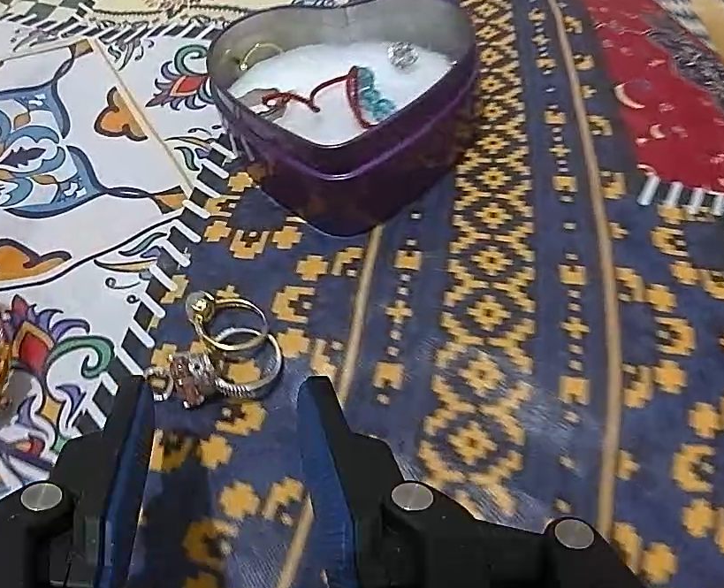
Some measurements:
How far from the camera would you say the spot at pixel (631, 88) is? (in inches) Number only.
7.8
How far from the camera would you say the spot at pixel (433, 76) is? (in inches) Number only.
7.0
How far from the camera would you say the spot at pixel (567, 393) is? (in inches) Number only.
5.2
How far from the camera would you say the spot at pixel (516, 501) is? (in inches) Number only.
4.8
